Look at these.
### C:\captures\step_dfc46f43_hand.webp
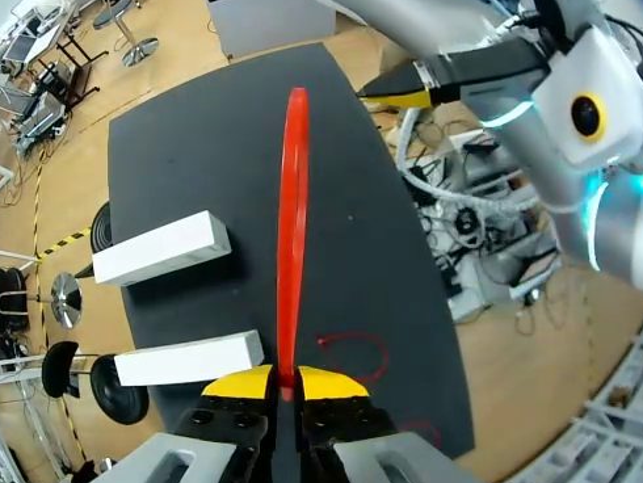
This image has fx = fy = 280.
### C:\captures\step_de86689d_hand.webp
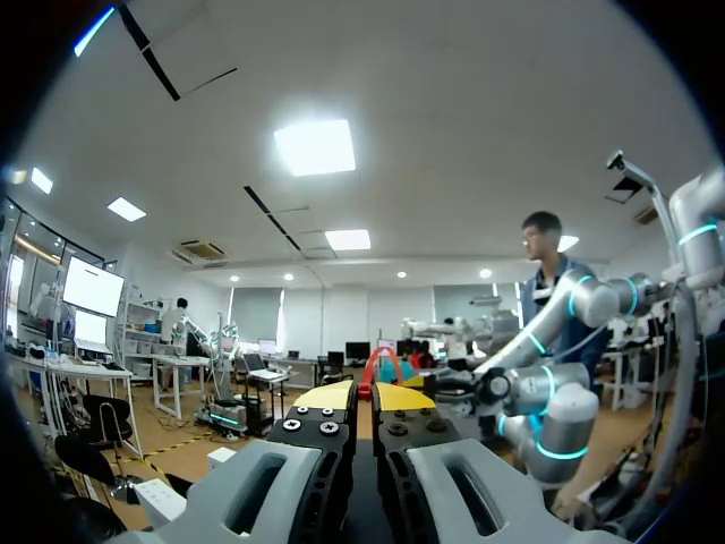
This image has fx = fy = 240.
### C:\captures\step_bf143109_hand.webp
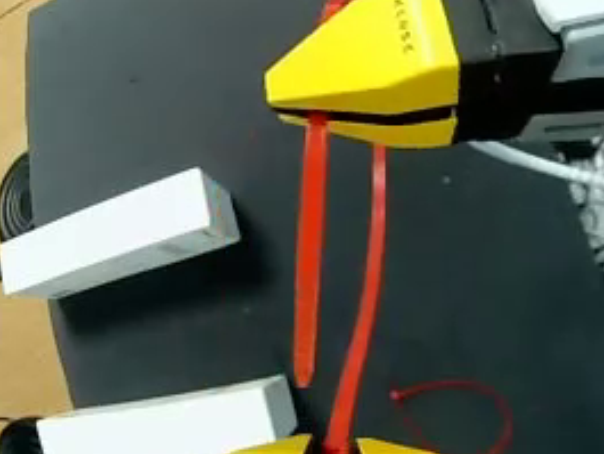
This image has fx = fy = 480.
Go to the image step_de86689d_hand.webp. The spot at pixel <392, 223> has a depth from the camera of 308.1cm.
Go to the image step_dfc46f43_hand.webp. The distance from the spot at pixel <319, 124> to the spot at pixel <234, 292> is 42.2cm.
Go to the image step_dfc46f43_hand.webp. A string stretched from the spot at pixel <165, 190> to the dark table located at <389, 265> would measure 52.5cm.
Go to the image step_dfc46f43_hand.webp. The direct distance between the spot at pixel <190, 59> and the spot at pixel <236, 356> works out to 212.4cm.
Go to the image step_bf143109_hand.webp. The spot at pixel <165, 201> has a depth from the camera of 47.6cm.
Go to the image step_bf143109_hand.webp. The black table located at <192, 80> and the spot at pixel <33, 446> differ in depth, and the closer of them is the black table located at <192, 80>.
